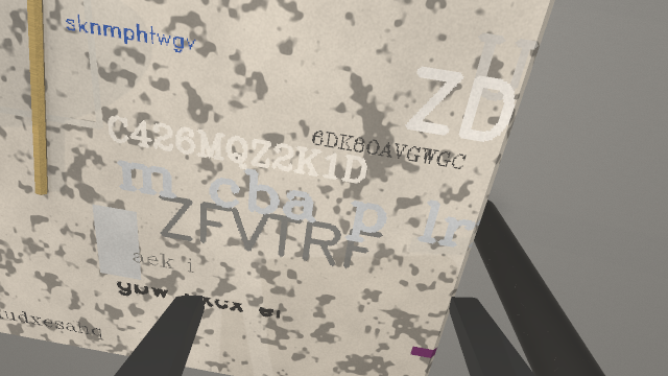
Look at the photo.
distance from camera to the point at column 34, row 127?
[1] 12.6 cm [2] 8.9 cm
1

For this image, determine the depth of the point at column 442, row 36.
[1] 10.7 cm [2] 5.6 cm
1

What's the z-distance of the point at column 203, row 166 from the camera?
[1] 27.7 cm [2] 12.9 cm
2

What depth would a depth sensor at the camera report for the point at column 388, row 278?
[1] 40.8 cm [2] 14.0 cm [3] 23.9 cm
2

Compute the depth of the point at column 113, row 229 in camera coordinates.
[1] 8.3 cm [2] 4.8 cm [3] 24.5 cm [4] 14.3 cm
4

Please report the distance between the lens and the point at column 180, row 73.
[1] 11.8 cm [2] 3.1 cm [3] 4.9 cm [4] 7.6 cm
1

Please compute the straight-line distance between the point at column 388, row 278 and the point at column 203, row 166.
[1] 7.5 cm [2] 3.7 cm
1

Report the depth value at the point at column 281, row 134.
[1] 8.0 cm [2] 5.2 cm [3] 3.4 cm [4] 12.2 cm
4

